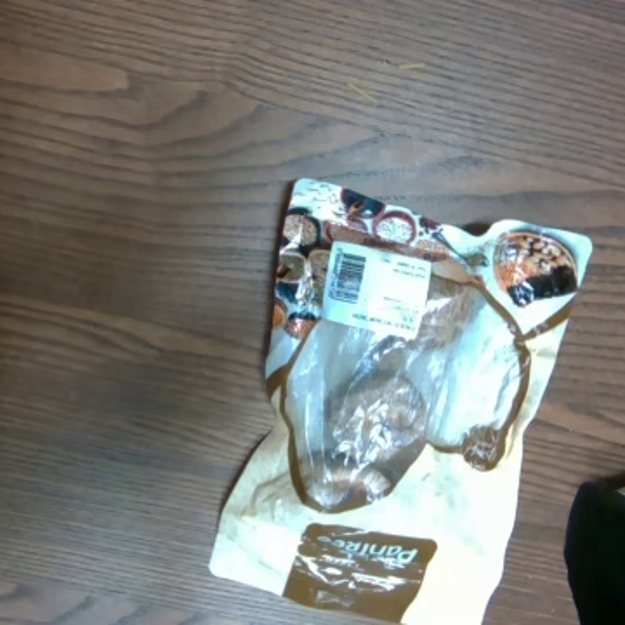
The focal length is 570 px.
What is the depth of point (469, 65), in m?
0.290
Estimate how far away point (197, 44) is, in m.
0.282
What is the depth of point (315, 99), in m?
0.289
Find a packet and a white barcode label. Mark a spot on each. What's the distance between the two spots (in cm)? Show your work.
Packet: at (421, 313), depth ≈ 27.7 cm
White barcode label: at (377, 280), depth ≈ 27.4 cm
Gap in the image plane ≈ 2.7 cm
Depth gap = 27.7 - 27.4 = 0.3 cm
Straight-line distance = sqrt(gap in the image plane^2 + depth gap^2) = sqrt(2.7^2 + 0.3^2) = 2.7 cm
